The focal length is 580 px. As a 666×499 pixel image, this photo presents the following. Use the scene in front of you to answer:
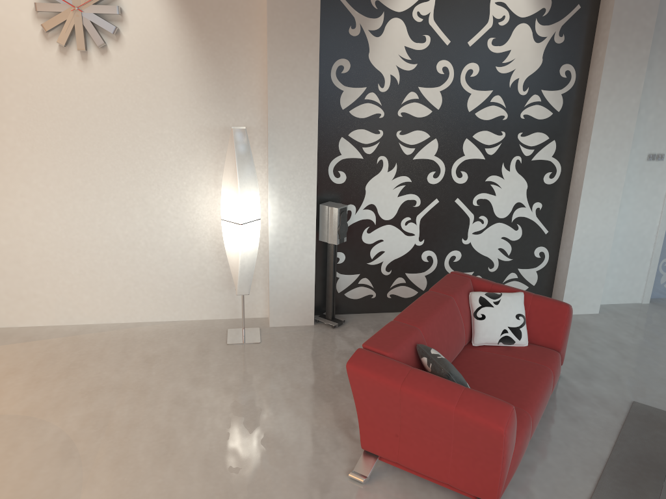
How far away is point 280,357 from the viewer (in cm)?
465

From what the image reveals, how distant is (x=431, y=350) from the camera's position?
11.1 feet

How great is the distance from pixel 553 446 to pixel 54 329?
4.08 metres

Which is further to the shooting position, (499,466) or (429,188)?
(429,188)

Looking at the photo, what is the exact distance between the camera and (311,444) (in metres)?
3.64

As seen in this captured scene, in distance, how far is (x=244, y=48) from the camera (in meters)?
4.56

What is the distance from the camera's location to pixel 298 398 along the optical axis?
411 cm

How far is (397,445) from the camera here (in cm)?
325

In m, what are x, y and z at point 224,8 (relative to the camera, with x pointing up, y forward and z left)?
(1.86, 4.45, 0.83)

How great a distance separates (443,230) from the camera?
17.5ft

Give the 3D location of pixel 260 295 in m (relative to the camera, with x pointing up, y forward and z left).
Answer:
(-0.42, 5.27, 0.66)

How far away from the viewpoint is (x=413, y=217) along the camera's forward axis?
5.24 metres

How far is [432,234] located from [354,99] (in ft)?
4.67

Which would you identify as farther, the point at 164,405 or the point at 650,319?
the point at 650,319

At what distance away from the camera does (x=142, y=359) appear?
456cm

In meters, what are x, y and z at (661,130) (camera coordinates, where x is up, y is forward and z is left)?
(1.10, 5.32, -3.03)

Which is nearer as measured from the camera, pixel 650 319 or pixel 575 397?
pixel 575 397

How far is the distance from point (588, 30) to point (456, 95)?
126 cm

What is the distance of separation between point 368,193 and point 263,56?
4.75 ft

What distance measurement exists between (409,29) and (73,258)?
134 inches

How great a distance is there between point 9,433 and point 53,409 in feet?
1.01

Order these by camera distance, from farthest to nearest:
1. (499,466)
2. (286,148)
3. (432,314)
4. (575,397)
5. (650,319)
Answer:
(650,319) → (286,148) → (575,397) → (432,314) → (499,466)

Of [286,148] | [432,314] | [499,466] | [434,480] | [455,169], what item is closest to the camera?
[499,466]
